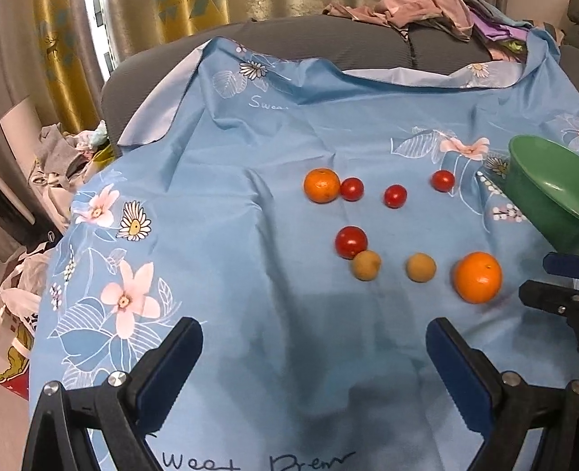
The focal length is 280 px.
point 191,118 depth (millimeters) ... 495
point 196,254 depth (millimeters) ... 277
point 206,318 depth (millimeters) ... 228
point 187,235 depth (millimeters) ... 295
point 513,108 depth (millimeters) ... 482
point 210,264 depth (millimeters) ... 266
